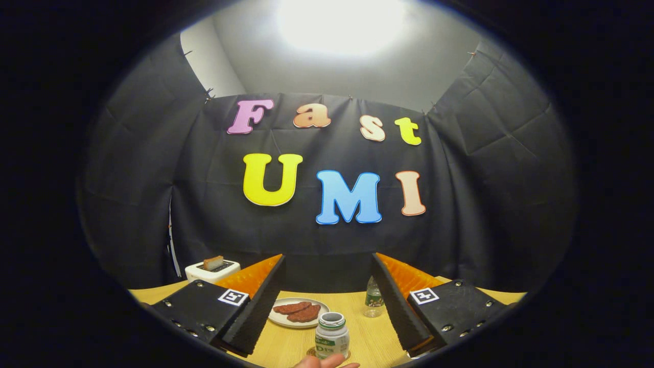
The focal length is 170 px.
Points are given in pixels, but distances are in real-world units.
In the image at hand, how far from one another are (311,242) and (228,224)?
425 millimetres

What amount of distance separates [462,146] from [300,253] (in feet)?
4.081

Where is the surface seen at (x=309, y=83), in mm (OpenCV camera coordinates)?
(-249, -1305, 1415)

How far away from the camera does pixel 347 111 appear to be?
102.5 cm

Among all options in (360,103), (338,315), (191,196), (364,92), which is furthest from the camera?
(364,92)

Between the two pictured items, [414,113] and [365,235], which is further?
[414,113]

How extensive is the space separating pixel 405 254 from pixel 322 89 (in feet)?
6.054

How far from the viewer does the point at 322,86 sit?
1442 mm

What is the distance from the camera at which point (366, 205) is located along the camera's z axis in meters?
0.834

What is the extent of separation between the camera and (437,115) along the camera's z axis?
1.081m

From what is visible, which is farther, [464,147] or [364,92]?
[364,92]

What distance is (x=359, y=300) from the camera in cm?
49.2

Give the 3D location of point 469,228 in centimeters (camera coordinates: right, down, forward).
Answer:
(82.2, 26.2, 73.0)

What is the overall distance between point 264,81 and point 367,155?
62.89 inches

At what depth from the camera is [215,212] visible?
2.282 feet

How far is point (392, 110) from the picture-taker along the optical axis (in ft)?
3.674

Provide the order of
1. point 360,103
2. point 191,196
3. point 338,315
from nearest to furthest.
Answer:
1. point 338,315
2. point 191,196
3. point 360,103

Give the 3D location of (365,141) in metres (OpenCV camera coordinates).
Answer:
(0.194, -0.340, 0.958)

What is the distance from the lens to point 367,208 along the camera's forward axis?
830 millimetres

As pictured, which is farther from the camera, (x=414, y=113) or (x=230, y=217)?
(x=414, y=113)

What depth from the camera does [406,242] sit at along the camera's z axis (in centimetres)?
82.6

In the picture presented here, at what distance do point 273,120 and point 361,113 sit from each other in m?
0.597

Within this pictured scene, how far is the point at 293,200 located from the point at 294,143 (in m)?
0.368
